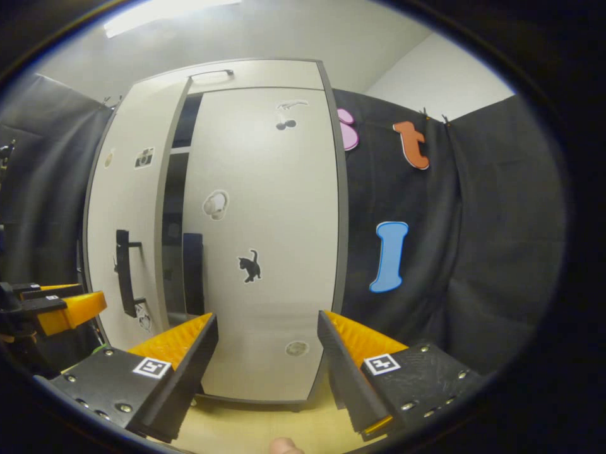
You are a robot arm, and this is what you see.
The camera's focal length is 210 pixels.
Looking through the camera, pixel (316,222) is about 0.31 m away.
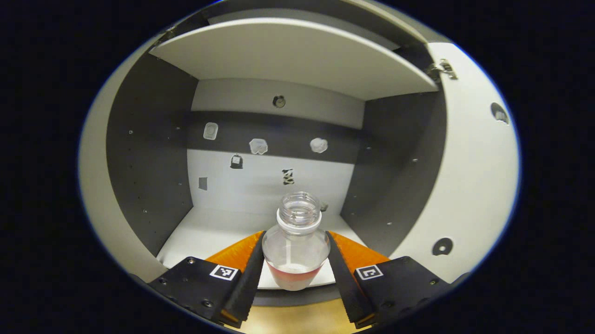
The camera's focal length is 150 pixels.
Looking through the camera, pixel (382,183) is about 0.30 m away.
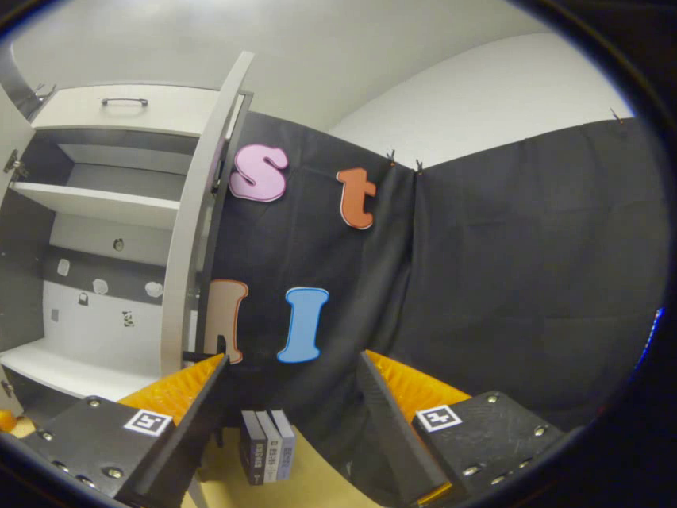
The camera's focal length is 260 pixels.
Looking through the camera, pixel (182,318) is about 0.15 m away.
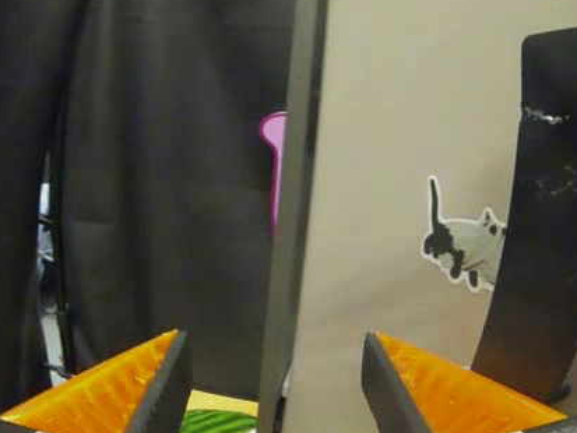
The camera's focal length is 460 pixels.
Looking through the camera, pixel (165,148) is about 0.69 m away.
